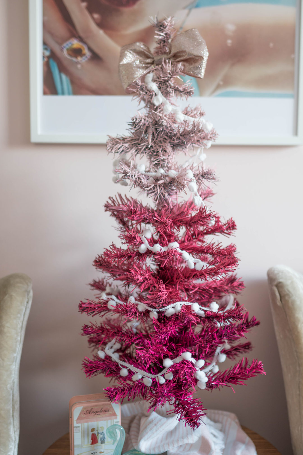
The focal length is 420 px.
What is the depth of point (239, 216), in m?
1.233
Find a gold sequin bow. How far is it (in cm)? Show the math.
Pixel: (177, 53)
Edges: (119, 66), (206, 49)
Apparent span = √((206 - 119)² + (66 - 49)²) = 89 px
Physical span ≈ 18.0 cm
Distance from the camera = focal length × physical span / apparent span = 420 × 18.0 / 89 = 84.9 cm
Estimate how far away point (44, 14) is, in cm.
116.0
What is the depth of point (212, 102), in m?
1.191
